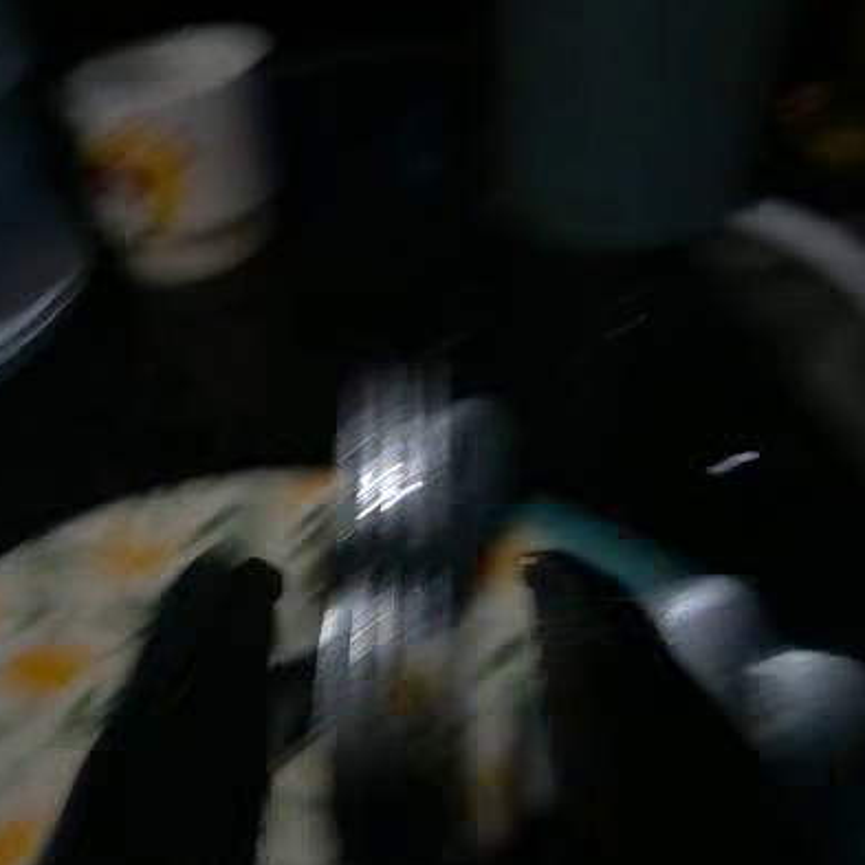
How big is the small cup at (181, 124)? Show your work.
Real size ≈ 10.3 cm
Edges: (156, 39), (224, 269)
Size in the image = √((224 - 156)² + (269 - 39)²) = 240 px
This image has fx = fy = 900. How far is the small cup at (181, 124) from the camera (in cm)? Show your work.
Depth = focal length · real size / size in the image = 900 · 10.3 / 240 = 38.6 cm
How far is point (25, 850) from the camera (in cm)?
17.5
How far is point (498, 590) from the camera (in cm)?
20.3
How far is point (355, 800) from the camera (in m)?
0.162
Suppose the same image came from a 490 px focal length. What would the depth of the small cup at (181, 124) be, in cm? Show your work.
Depth = focal length · real size / size in the image = 490 · 10.3 / 240 = 21.0 cm
